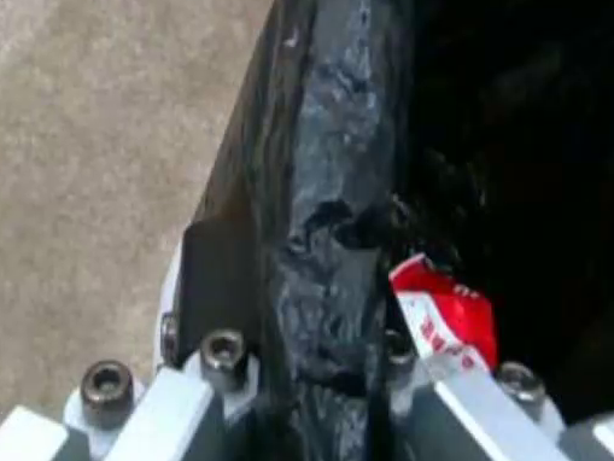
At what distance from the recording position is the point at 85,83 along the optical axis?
518 millimetres

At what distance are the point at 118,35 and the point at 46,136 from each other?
11.6 centimetres

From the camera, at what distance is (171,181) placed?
510 millimetres

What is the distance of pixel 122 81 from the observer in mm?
532

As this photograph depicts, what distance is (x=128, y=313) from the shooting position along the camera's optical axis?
45.0 centimetres

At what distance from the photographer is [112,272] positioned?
0.458 m

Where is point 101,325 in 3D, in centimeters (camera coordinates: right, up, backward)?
(-15.8, -5.5, -43.8)

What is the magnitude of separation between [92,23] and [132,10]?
43 mm

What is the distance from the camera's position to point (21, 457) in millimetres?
76

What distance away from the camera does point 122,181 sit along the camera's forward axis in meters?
0.492

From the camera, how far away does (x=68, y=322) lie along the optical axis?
0.429m

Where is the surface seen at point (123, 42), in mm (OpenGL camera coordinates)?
(-178, 137, -551)

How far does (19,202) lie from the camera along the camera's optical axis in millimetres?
451

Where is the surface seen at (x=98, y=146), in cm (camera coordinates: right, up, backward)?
(-18.3, 5.5, -49.7)
